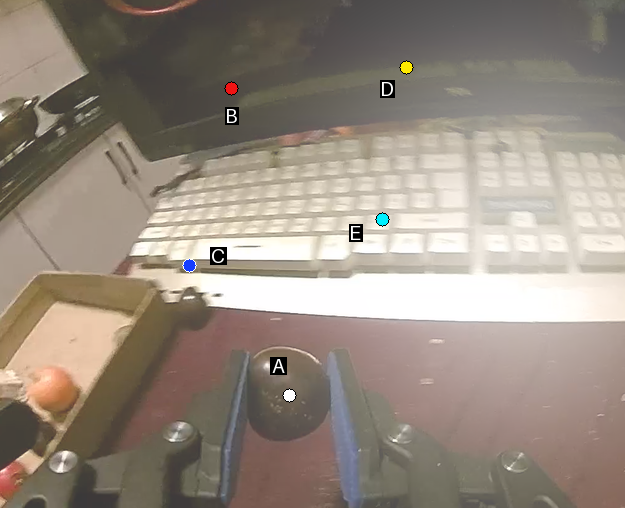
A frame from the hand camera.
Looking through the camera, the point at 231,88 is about 326mm away.
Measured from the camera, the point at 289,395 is 105mm away.
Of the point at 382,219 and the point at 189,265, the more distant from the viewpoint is the point at 189,265.
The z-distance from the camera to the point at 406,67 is 270mm.
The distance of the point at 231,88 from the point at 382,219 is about 194mm.
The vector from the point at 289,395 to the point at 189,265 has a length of 213mm.
